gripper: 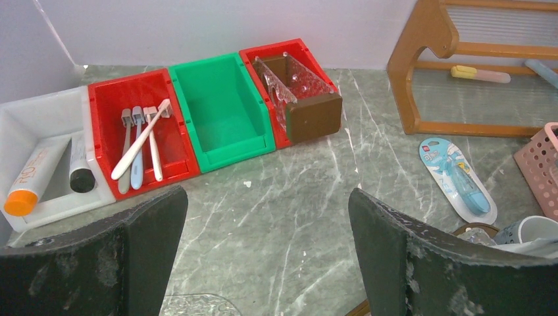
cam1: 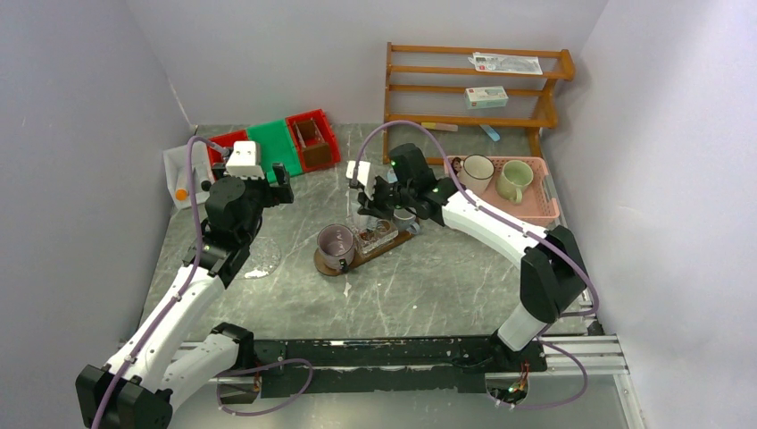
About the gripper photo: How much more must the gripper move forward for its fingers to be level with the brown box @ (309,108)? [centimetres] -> 21
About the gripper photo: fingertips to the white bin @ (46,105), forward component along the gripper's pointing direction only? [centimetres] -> 24
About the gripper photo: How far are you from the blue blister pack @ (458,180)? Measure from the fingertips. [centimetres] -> 43
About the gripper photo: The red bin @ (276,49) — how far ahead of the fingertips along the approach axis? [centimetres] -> 39
